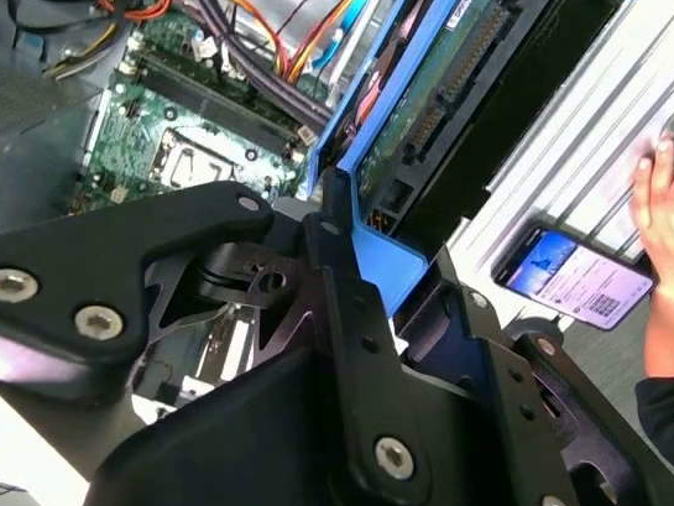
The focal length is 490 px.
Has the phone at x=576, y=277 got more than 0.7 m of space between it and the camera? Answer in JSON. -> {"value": false}
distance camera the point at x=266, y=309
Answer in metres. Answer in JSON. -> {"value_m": 0.112}
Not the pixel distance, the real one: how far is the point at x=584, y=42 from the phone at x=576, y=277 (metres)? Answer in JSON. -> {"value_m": 0.432}
